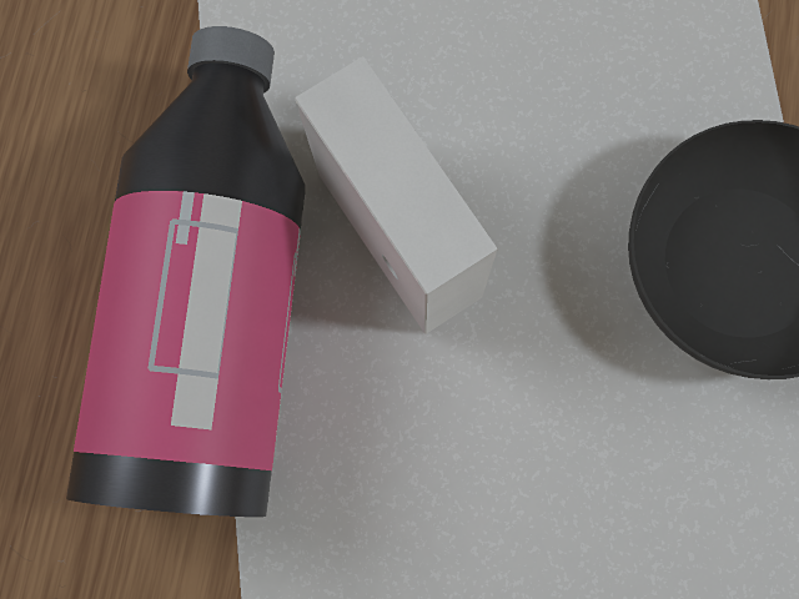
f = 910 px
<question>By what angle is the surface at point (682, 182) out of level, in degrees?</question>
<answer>around 37 deg</answer>
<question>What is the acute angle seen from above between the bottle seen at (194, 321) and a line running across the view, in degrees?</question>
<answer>around 85 deg</answer>
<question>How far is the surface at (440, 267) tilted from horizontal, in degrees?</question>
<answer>around 0 deg</answer>
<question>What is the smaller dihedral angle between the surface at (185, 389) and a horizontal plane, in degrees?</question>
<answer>around 16 deg</answer>
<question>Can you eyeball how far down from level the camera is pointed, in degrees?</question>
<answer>around 78 deg</answer>
